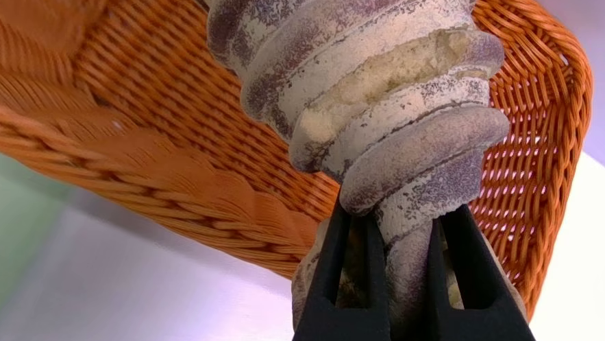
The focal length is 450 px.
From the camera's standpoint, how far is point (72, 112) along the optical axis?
0.20m

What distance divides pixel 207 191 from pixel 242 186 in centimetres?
4.4

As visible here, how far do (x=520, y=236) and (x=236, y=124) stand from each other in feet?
0.56

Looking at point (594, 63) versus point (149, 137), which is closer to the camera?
point (149, 137)

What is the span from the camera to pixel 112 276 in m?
0.24

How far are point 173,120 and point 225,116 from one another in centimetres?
2.8

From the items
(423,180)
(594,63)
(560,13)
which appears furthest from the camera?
(594,63)

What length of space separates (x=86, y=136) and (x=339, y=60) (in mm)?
127

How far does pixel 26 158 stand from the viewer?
16.2cm

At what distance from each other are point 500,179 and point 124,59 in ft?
0.74

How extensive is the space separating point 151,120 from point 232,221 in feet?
0.34

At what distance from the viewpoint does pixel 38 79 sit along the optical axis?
21.1 centimetres

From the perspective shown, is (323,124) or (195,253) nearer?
(323,124)

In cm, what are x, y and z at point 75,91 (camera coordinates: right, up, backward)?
(-11.1, 3.9, -23.4)

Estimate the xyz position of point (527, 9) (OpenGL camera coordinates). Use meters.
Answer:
(0.128, 0.091, -0.242)

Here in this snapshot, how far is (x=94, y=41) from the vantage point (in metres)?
0.25

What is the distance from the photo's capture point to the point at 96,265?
24.0 centimetres

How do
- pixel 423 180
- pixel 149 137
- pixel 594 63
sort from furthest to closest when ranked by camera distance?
1. pixel 594 63
2. pixel 149 137
3. pixel 423 180

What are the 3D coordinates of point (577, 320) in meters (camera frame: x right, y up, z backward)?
(0.221, -0.120, -0.330)

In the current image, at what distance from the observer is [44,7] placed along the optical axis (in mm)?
221

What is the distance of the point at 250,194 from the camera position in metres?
0.24

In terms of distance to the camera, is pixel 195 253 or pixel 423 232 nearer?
pixel 423 232

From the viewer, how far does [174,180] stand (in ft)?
0.61
